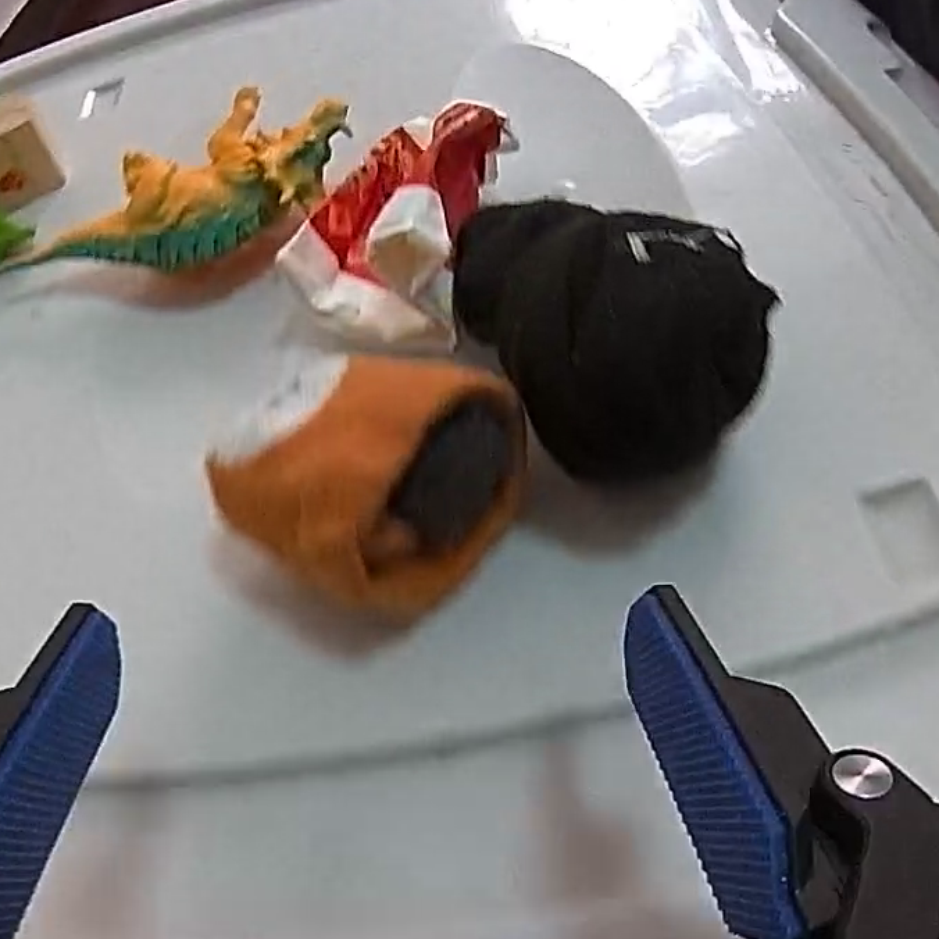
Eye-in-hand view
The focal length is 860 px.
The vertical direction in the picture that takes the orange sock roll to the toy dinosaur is up.
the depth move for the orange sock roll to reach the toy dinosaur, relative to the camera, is farther
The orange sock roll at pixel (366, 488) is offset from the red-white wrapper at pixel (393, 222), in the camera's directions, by 0.01 m left, 0.06 m down and 0.05 m back.
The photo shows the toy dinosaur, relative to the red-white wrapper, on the left.
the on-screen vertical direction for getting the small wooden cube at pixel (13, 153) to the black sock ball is down
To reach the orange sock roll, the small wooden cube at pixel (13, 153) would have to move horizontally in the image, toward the right.
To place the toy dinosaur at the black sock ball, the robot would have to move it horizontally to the right in the image.
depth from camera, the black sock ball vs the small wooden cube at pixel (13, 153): closer
